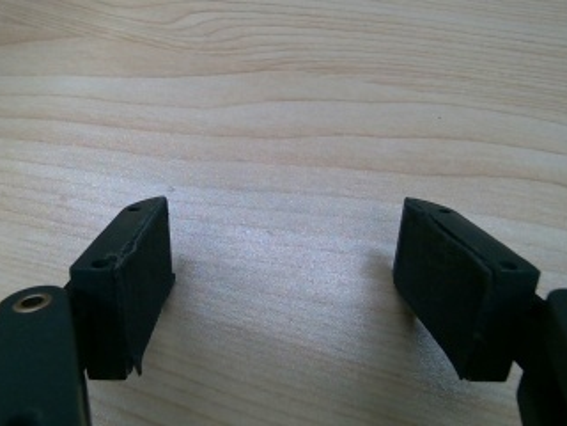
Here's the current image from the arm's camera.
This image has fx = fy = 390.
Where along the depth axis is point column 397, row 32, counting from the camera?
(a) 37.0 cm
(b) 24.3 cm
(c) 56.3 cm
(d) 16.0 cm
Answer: (d)
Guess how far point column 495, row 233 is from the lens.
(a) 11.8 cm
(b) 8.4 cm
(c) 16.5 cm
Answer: (a)
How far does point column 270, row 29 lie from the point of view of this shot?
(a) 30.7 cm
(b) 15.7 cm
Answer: (b)
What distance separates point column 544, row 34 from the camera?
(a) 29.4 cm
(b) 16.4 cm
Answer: (b)
